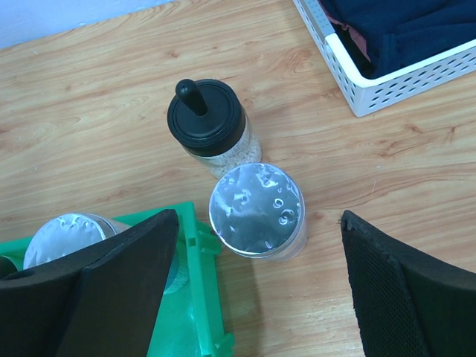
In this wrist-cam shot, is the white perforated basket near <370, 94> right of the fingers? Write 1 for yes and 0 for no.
1

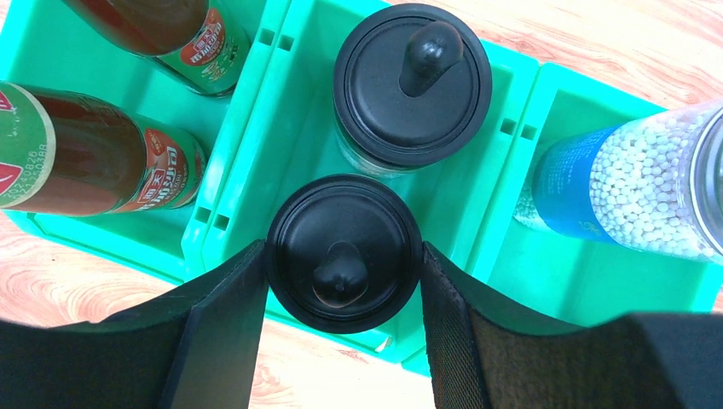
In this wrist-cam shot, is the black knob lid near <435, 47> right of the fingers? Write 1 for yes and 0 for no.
1

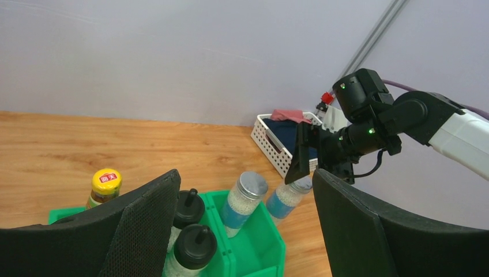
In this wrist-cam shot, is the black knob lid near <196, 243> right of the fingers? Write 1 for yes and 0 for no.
0

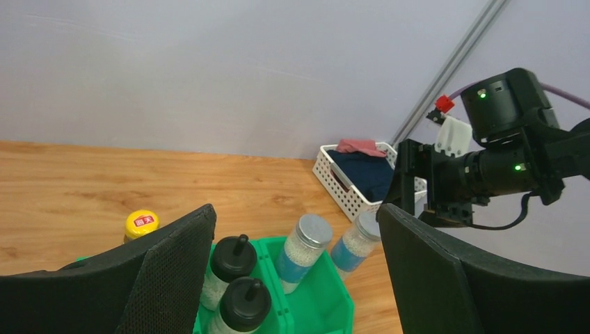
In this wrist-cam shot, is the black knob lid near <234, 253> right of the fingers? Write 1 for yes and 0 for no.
0

